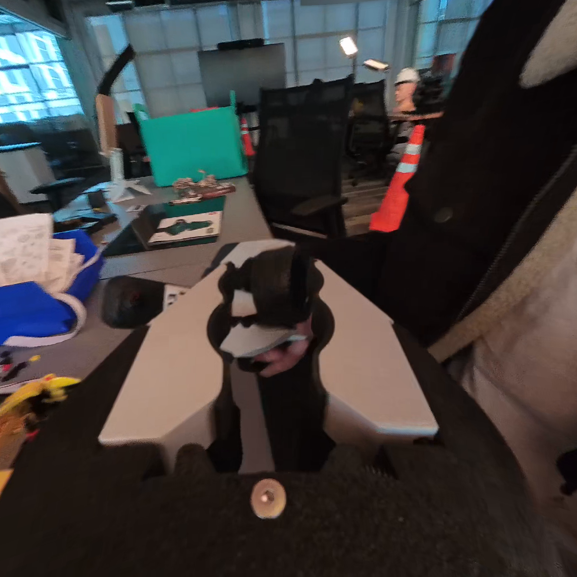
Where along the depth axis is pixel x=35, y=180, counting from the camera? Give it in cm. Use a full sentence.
In this image, the depth of pixel x=35, y=180 is roughly 406.5 cm.
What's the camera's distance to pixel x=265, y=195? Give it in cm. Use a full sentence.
Pixel x=265, y=195 is at a depth of 129.1 cm.
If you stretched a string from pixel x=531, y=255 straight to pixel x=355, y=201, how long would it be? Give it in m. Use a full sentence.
As the crow flies, pixel x=531, y=255 to pixel x=355, y=201 is 3.094 m.
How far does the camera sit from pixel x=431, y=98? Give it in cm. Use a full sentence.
Pixel x=431, y=98 sits 310.3 cm from the camera.
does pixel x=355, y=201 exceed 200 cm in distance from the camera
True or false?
True
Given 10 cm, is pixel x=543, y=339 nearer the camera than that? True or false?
False
